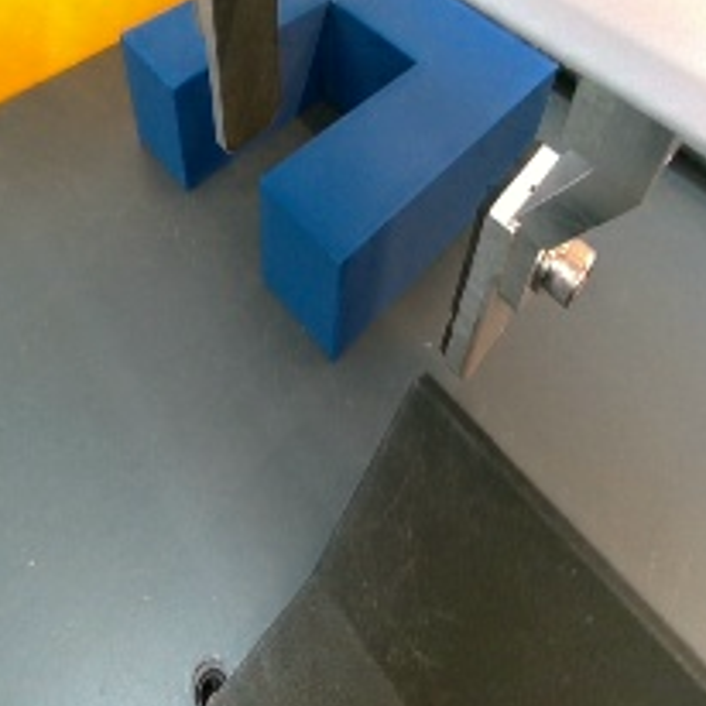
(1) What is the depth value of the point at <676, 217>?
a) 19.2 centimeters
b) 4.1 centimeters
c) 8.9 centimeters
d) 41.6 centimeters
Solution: a
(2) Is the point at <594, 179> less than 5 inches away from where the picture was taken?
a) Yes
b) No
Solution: a
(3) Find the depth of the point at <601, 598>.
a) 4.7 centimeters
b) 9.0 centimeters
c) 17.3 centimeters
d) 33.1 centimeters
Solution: b
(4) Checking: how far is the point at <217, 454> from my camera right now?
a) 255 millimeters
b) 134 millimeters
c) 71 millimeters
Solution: b
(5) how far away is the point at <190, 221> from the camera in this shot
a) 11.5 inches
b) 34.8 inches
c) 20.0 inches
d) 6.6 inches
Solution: d
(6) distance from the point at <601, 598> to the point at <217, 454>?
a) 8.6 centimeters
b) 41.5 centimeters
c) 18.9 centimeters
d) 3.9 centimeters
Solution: a
